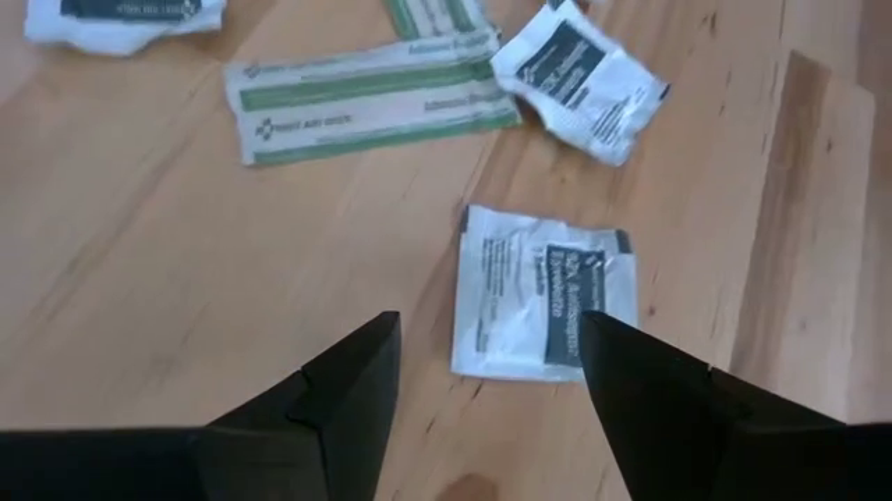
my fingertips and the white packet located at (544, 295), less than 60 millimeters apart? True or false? true
